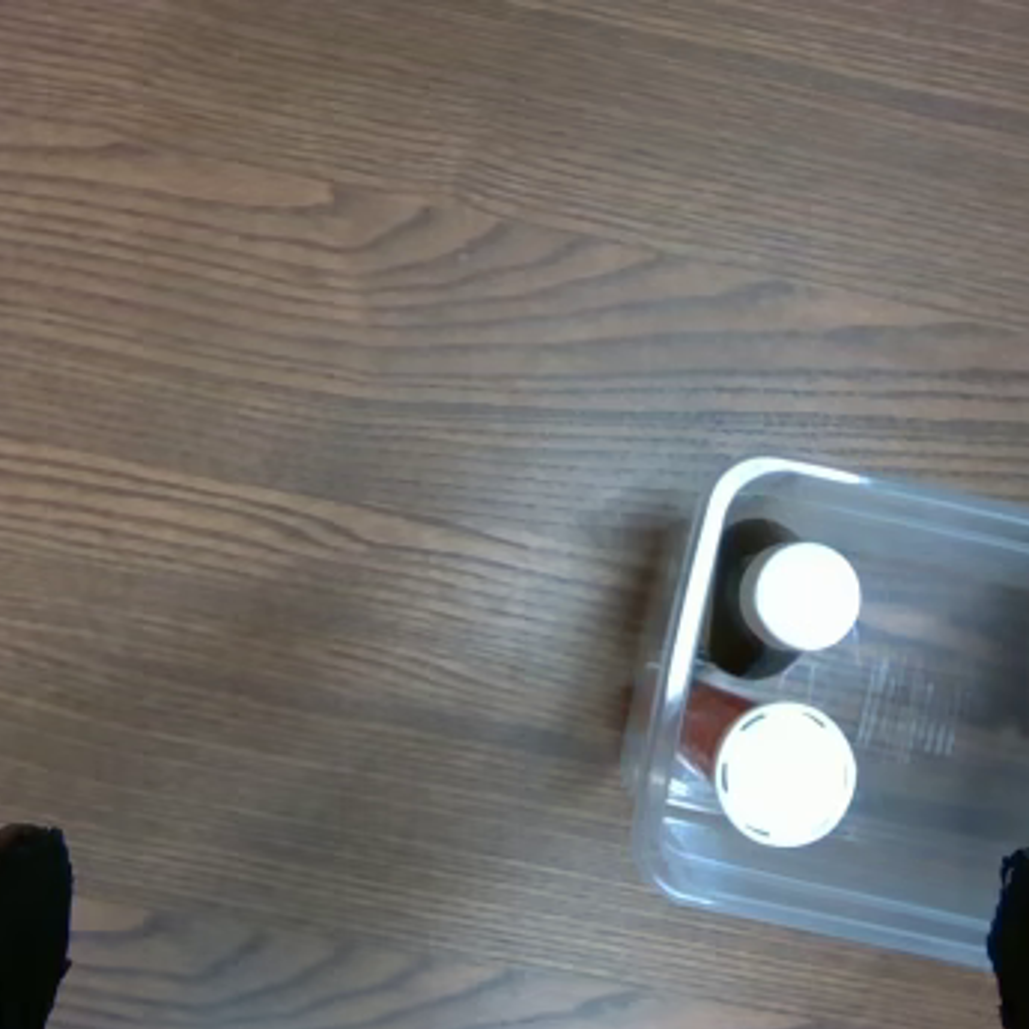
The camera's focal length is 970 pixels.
Can you tell whether the white cap @ 785,759 is broader than 7 centimeters?
no
The white cap @ 785,759 and the container @ 979,681: which is further from the camera?
the container
How much is the distance from the container @ 979,681 to the white cap @ 785,759? Use centimeters.
19.3 centimeters
